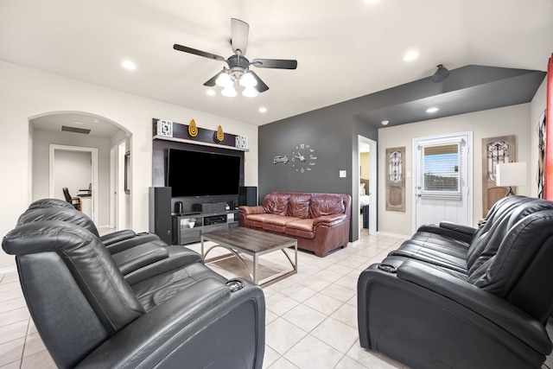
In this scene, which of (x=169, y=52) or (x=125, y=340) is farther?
(x=169, y=52)

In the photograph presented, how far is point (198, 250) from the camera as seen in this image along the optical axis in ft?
13.3

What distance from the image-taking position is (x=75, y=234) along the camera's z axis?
2.58 ft

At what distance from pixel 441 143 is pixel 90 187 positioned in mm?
9459

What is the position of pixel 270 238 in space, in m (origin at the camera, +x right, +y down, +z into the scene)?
(-0.07, 0.71, 2.91)

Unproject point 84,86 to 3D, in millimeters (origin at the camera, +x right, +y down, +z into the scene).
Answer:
(-2980, -1513, 3465)

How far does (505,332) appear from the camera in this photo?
1.05 m

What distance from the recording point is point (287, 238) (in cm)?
291

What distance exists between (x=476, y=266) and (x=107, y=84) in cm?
499

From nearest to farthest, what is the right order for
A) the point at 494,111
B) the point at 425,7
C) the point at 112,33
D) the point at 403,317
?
the point at 403,317 < the point at 425,7 < the point at 112,33 < the point at 494,111

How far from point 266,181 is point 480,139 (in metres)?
4.35

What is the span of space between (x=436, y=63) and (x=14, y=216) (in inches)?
234

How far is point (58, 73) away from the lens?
3.21 m

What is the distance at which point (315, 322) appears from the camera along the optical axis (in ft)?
6.31

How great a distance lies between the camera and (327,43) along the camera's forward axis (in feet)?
8.32

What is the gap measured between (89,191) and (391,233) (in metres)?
8.59

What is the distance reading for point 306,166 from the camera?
5023 millimetres

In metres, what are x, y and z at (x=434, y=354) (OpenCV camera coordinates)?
(0.90, 0.97, 1.28)

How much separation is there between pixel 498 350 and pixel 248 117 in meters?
5.26

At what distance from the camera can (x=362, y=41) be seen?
2.48 metres

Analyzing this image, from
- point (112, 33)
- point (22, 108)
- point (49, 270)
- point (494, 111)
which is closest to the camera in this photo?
point (49, 270)

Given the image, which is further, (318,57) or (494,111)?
(494,111)
